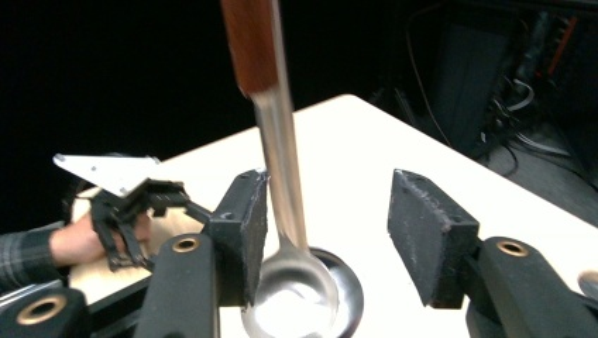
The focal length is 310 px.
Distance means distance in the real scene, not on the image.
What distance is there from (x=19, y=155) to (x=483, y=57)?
1.59m

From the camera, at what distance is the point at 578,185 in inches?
53.57

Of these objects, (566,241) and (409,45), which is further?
(409,45)

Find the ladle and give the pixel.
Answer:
(282, 175)

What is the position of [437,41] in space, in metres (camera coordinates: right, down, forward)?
(0.581, -0.531, 1.269)

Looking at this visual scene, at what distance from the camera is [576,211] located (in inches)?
49.38

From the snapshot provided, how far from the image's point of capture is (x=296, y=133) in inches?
23.68

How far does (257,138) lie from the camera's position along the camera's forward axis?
0.59 metres

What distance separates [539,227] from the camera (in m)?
0.38

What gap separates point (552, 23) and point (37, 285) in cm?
189.3

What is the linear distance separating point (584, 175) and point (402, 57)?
38.53 inches

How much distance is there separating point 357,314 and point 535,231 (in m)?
0.25

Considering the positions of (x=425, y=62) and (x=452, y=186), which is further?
(x=425, y=62)

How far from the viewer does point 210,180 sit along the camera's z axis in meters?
0.51

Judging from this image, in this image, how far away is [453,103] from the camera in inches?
53.04

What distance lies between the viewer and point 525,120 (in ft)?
5.08

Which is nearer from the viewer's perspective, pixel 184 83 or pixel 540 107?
pixel 184 83

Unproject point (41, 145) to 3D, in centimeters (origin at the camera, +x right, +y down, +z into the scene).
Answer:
(-76.6, -6.9, 90.7)
